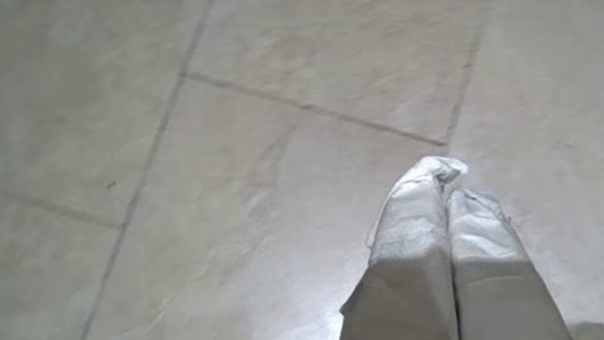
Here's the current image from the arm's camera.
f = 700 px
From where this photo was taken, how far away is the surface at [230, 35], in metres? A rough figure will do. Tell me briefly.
The surface at [230, 35] sits about 0.94 m away.
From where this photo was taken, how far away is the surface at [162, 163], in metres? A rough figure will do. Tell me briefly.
The surface at [162, 163] sits about 0.90 m away.
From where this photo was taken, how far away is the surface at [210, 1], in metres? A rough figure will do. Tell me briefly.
The surface at [210, 1] sits about 0.95 m away.
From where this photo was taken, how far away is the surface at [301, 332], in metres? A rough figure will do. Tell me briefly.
The surface at [301, 332] sits about 0.81 m away.
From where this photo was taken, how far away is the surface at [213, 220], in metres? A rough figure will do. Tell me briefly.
The surface at [213, 220] sits about 0.87 m away.
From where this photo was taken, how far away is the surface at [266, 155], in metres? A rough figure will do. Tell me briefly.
The surface at [266, 155] sits about 0.88 m away.
